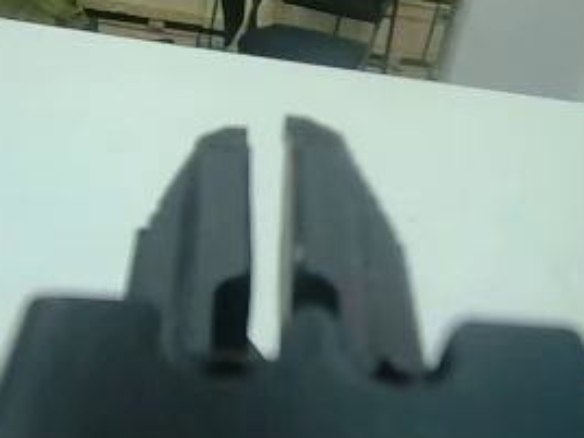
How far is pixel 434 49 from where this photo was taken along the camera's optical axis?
3166 millimetres

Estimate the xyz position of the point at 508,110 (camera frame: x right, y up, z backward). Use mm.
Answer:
(227, 115, -679)

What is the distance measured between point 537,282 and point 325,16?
8.767 feet

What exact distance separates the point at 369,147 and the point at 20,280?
0.300 meters

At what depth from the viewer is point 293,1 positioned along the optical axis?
271.1 cm

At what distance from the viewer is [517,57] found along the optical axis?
9.304 feet

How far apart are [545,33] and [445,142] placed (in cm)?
255.0

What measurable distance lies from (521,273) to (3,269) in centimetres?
26.0

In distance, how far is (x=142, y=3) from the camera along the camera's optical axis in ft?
9.449

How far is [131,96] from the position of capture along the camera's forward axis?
1.670ft

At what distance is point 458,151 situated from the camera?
0.525m

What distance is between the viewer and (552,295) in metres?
0.336

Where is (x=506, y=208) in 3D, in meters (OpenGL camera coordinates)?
(0.144, 0.008, -0.439)

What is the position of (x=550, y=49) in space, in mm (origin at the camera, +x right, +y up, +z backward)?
(1121, 740, -2809)

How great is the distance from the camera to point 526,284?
0.341 m

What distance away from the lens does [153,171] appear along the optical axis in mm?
392
